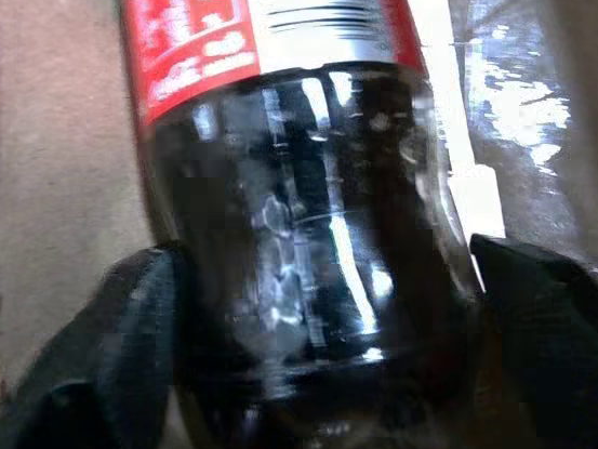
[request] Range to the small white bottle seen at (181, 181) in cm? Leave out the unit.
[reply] Not in view.
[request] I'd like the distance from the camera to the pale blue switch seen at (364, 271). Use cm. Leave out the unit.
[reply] No pale blue switch in view.
[request] From this vantage point, how far off is pixel (257, 408) in cm? Leave out the unit.
[reply] 7.8
[request] Is there a dark cola bottle in this image? Reply YES or NO.
[reply] YES.
